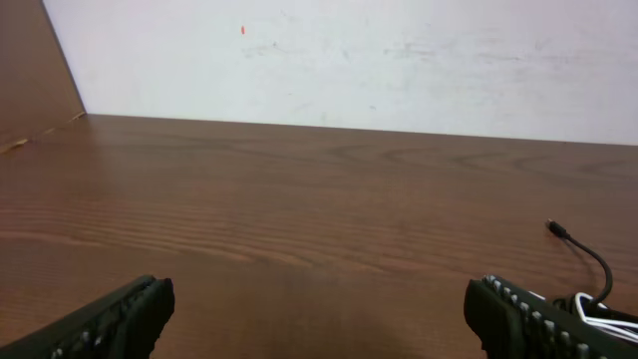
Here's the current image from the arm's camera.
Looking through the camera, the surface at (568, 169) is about 0.499 m away.
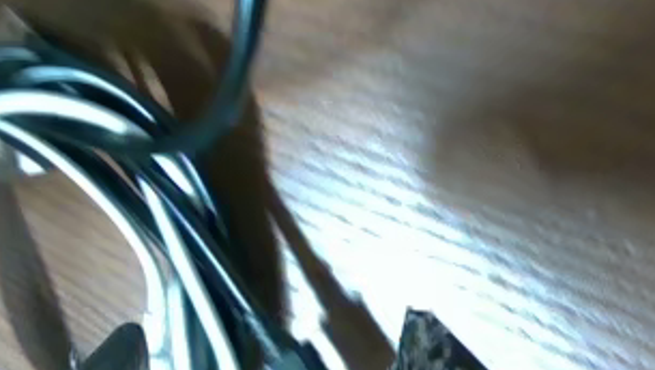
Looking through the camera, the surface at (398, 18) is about 0.135 m away.
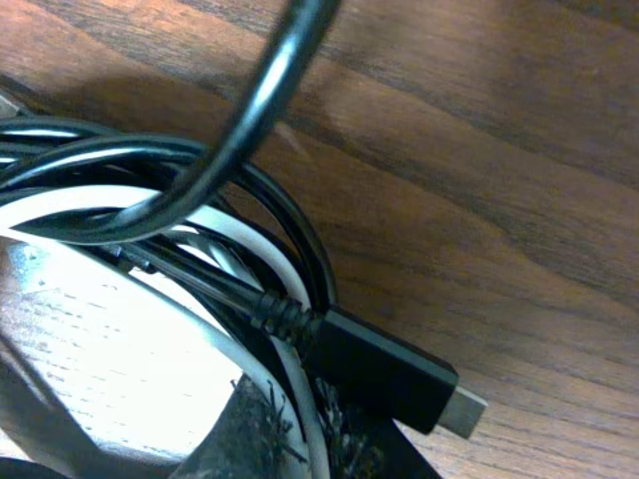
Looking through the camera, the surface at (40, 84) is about 0.087 m away.
